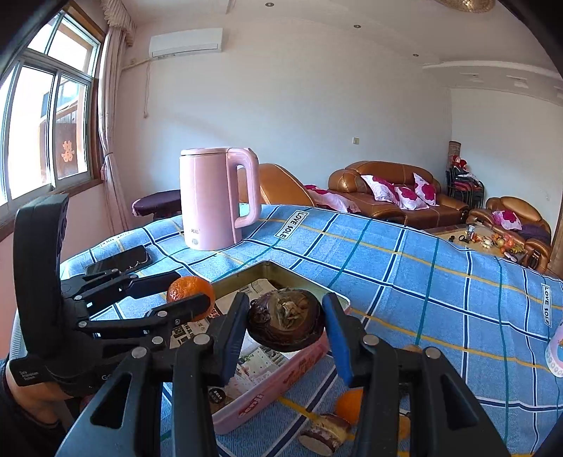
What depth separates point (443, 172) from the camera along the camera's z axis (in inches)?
122.22

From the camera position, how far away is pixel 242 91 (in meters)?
1.842

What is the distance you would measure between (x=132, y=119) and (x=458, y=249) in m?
2.617

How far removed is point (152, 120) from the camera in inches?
65.06

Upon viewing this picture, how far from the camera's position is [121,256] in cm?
36.8

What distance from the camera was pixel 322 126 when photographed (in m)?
2.262

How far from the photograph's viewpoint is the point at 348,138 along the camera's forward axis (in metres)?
2.421

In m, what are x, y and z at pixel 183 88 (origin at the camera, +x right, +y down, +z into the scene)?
(-1.032, -1.583, 1.627)

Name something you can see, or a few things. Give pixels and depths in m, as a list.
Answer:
- dark brown wrinkled fruit (286,323): 0.099 m

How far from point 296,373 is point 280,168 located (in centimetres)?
134.4

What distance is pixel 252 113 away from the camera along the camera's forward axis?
77.95 inches

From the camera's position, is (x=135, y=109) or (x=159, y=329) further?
(x=135, y=109)

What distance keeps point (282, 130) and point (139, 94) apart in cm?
166.6

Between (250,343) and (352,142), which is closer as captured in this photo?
(250,343)

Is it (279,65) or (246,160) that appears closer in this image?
(246,160)

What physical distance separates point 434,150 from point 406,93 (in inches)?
45.67

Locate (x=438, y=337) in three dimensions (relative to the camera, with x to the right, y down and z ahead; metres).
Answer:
(0.204, 0.126, 0.210)

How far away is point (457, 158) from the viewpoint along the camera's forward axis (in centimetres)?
270.9
